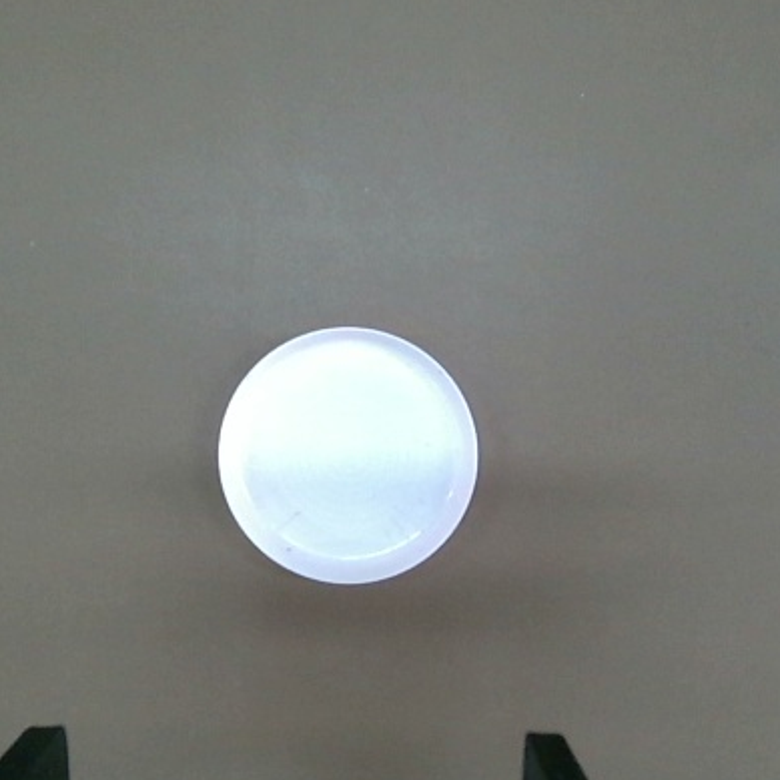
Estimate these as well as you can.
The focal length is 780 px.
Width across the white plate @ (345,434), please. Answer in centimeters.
I'd say 18.4 cm.
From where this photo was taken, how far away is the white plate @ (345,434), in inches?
Roughly 22.2 in from the viewpoint.
